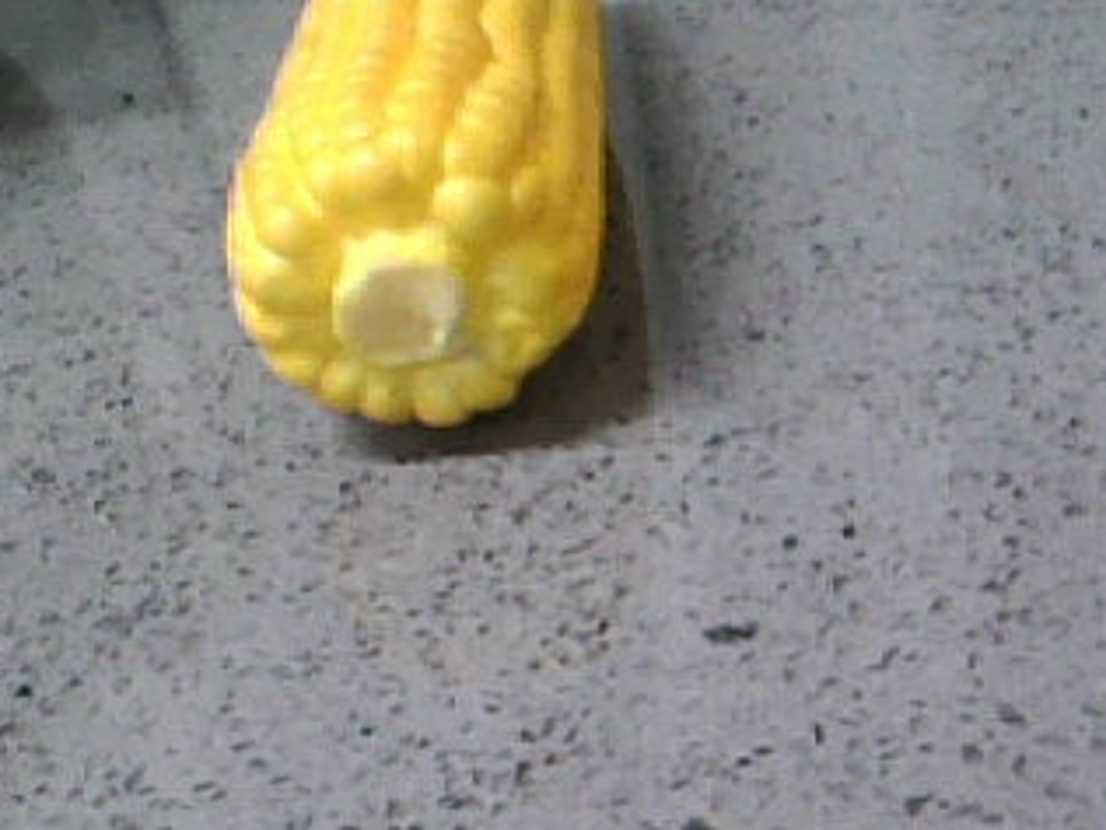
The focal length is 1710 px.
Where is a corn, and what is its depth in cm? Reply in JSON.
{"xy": [421, 169], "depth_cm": 21.3}
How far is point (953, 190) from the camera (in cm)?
28.6
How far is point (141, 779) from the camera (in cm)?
19.2
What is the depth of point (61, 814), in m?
0.190
